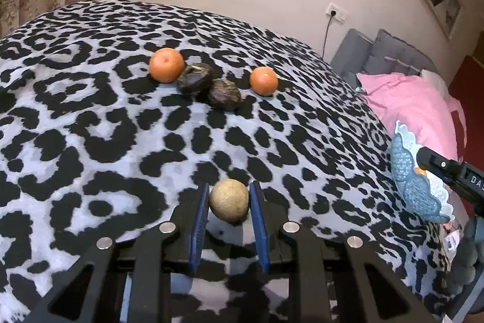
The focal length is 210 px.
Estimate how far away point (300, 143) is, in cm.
23.5
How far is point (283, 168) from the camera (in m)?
0.200
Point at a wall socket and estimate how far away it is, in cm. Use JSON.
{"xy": [342, 14], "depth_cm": 114.1}
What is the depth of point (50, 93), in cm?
15.3
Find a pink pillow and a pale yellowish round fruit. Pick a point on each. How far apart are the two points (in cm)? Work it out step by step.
Pink pillow: at (395, 96), depth ≈ 105.6 cm
Pale yellowish round fruit: at (228, 200), depth ≈ 11.3 cm
Gap in the image plane ≈ 113.6 cm
Depth gap = 105.6 - 11.3 = 94.3 cm
Straight-line distance = √(gap in the image plane² + depth gap²) = √(113.6² + 94.3²) = 147.6 cm
